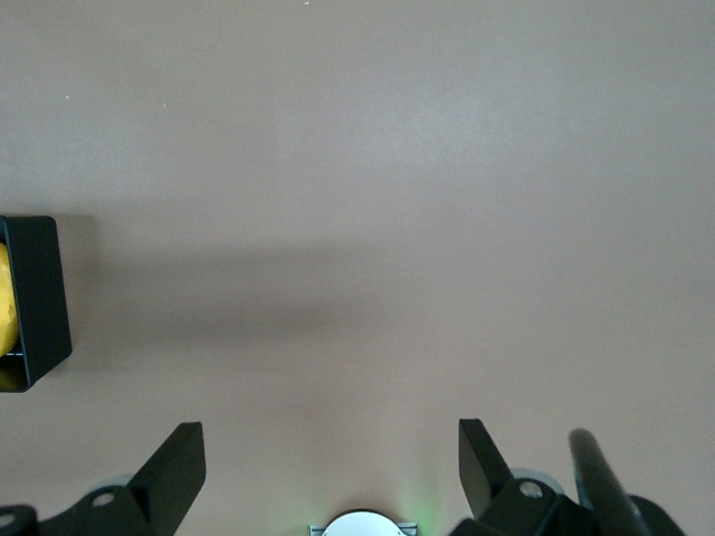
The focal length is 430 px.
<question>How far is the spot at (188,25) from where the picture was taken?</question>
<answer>The depth is 580 mm.</answer>
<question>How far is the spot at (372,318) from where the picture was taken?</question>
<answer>The depth is 658 mm.</answer>
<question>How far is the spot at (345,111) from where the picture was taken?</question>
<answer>The depth is 598 mm.</answer>
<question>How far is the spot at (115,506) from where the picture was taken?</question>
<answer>The depth is 101 mm.</answer>
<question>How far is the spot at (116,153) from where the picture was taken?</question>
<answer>The depth is 617 mm.</answer>
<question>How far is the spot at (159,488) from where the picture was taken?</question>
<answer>The depth is 117 mm.</answer>
